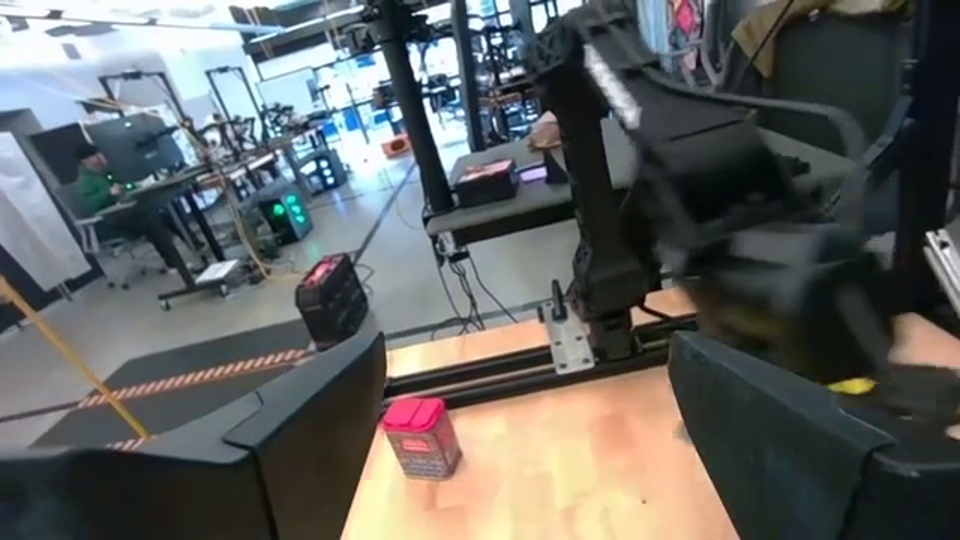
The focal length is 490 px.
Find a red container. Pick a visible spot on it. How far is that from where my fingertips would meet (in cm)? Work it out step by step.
Where the fingertips would meet: at (529, 359), depth ~ 11.0 cm
Red container: at (417, 426), depth ~ 51.6 cm
Ahead = object depth - fingertip depth = 51.6 - 11.0 = 40.6 cm
Right of the fingertips ~ -8.1 cm
Down from the fingertips ~ 14.3 cm
Total distance = sqrt(ahead**2 + right**2 + down**2) = sqrt(40.6**2 + (-8.1)**2 + 14.3**2) = 43.8 cm
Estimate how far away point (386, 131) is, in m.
5.12
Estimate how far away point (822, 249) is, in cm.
23.0
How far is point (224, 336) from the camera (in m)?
3.24
